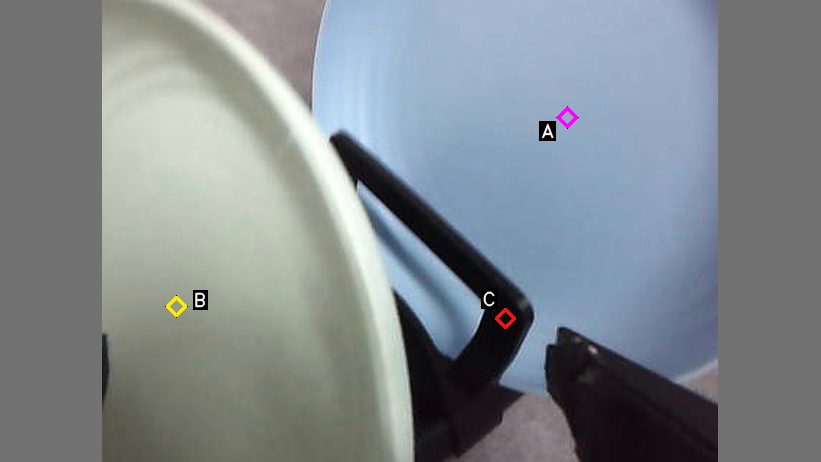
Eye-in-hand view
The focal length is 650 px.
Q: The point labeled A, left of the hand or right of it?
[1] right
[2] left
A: 1
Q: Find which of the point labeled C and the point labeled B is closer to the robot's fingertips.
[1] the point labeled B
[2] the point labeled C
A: 1
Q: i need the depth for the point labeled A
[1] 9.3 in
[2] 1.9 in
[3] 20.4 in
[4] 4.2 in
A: 1
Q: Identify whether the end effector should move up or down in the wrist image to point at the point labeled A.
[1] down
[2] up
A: 2
